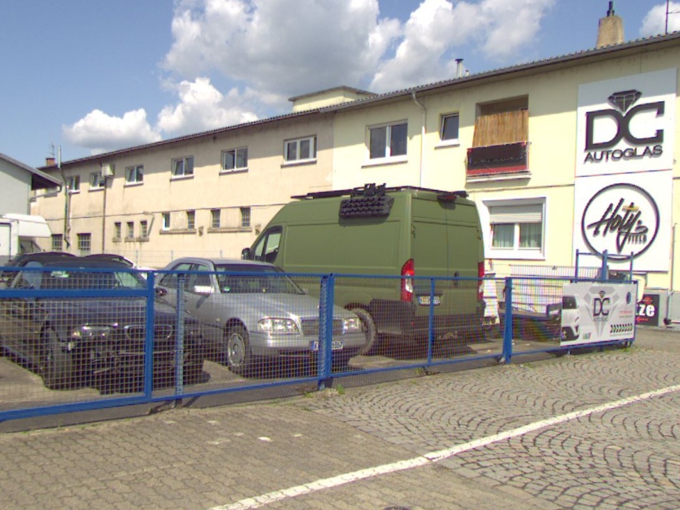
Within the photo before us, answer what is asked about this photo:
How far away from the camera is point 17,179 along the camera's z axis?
1294 inches

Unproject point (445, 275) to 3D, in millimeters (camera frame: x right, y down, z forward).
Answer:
(1573, 301, 10915)

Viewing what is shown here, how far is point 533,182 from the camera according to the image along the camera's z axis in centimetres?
2145

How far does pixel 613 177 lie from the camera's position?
783 inches

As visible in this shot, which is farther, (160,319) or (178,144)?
(178,144)

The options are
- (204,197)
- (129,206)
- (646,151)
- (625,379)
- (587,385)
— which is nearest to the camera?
(587,385)

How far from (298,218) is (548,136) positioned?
38.2ft

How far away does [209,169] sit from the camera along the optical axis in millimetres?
32405

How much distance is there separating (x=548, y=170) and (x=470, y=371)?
42.5 ft

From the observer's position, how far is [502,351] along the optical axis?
10541 mm

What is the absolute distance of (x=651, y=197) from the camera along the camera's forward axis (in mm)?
19267

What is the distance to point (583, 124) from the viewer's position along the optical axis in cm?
2046

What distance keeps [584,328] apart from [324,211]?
15.9ft

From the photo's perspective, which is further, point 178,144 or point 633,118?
point 178,144

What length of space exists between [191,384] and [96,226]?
1370 inches

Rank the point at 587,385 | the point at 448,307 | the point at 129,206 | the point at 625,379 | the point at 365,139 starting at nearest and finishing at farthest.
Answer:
the point at 587,385 → the point at 625,379 → the point at 448,307 → the point at 365,139 → the point at 129,206

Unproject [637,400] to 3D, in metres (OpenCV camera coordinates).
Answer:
(3.25, 1.56, 8.10)

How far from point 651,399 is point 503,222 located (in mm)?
14730

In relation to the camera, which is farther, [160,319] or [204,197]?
[204,197]

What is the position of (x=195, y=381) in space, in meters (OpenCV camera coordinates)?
(-1.61, 1.36, 7.50)

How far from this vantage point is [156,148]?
3556cm

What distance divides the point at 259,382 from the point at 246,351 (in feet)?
2.21

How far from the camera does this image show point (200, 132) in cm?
3187
